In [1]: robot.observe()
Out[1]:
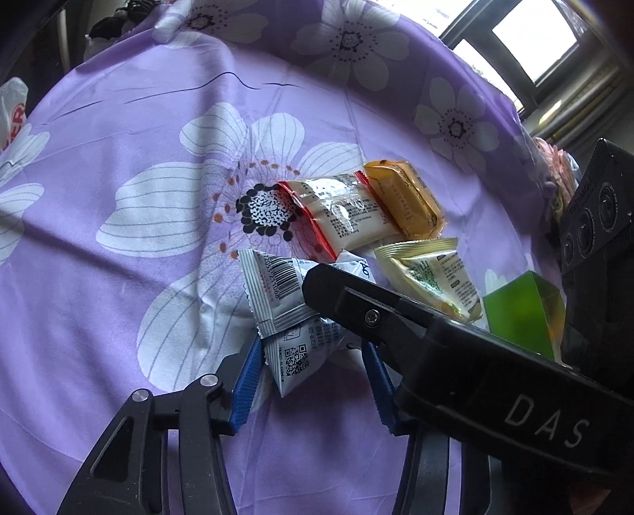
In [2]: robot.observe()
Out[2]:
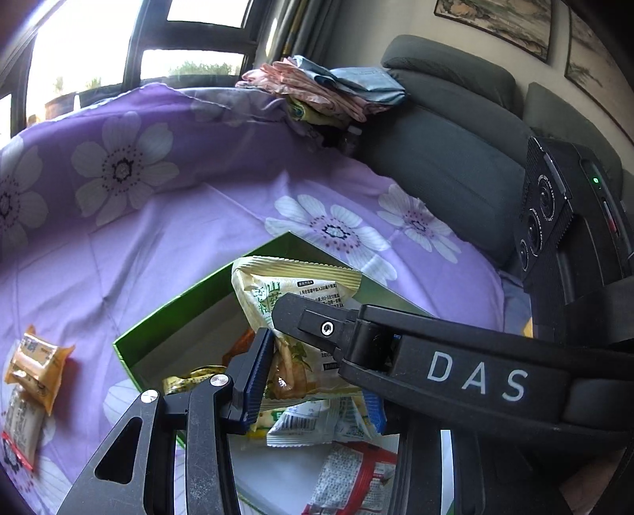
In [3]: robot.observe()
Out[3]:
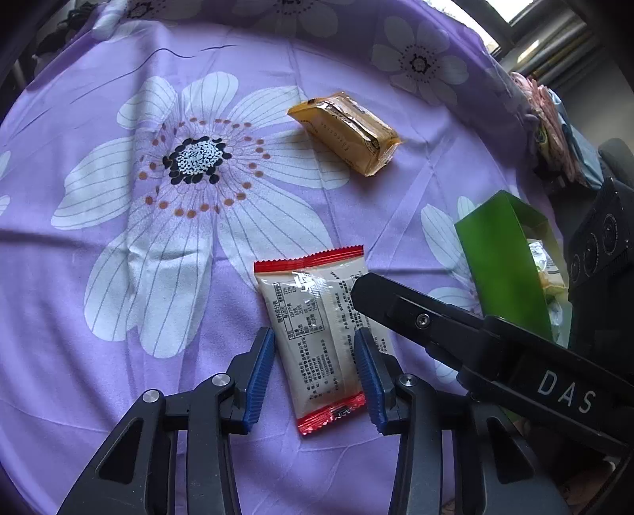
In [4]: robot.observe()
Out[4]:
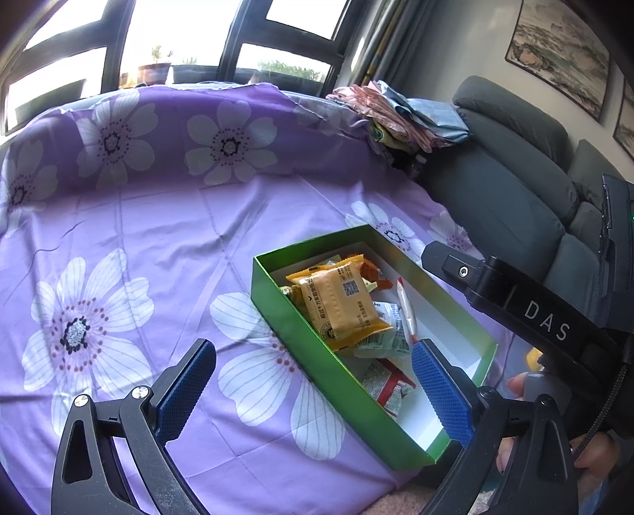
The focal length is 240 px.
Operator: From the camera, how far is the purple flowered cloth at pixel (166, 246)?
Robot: 313 mm
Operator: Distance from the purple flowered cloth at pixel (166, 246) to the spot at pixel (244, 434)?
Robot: 275 mm
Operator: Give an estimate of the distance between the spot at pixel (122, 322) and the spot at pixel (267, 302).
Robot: 182 mm
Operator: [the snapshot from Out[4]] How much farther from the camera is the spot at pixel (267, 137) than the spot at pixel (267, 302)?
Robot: 281 mm
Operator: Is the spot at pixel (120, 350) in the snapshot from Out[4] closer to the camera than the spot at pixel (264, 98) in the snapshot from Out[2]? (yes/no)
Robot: yes
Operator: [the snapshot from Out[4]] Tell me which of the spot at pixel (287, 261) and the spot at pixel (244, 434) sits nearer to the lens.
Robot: the spot at pixel (244, 434)
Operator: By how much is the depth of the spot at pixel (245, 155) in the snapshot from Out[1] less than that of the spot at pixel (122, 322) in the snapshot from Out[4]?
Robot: 55 mm
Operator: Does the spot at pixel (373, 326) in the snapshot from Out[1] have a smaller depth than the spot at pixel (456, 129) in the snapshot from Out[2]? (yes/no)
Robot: yes
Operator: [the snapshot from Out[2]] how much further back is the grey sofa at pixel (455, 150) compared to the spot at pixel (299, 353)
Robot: 482 mm
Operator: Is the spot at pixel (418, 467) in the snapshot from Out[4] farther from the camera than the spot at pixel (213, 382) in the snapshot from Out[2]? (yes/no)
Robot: yes
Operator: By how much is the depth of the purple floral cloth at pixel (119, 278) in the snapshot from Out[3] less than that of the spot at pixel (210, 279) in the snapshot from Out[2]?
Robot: 85 mm
